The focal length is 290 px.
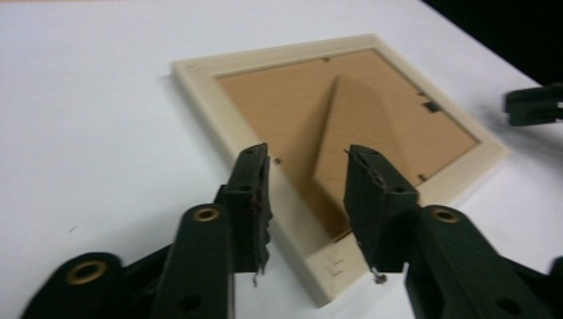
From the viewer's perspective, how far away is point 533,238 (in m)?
0.24

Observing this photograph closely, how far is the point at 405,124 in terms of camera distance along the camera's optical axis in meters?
0.26

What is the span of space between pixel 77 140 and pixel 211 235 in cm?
16.9

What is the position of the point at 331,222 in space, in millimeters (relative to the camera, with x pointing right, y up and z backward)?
(30, -39, -177)

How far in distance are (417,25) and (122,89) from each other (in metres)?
0.45

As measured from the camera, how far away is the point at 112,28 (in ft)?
0.85

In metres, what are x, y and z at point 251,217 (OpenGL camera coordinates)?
(-0.008, -0.015, -0.076)

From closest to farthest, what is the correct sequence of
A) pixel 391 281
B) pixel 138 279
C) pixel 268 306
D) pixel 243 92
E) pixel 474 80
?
1. pixel 138 279
2. pixel 268 306
3. pixel 391 281
4. pixel 243 92
5. pixel 474 80

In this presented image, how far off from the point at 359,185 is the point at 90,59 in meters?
0.24

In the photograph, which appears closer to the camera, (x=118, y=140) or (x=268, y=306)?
(x=268, y=306)

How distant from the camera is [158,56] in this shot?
251 mm

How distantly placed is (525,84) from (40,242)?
0.59 metres

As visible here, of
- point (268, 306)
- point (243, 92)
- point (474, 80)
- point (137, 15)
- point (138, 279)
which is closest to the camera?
point (138, 279)

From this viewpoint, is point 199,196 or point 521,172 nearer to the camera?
point 199,196

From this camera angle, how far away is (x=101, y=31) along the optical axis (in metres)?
0.25

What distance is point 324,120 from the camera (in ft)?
0.78

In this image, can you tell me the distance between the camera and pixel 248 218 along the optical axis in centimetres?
7.7

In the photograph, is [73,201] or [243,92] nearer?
[73,201]

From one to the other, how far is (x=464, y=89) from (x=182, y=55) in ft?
1.12

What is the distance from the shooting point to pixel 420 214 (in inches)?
2.78

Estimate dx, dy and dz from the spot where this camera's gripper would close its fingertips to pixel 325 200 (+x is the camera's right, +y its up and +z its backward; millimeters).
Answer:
(19, -19, -75)

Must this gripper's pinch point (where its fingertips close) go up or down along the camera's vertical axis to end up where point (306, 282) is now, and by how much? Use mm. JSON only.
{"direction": "down", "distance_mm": 61}

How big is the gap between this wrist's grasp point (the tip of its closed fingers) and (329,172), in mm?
64

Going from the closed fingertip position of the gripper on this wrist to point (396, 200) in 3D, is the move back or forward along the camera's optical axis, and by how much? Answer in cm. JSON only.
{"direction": "back", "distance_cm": 3.8}

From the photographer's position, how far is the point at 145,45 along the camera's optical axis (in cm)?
25.5

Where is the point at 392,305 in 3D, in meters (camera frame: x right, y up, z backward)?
(0.066, -0.087, -0.172)

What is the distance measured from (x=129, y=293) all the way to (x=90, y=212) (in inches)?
4.91
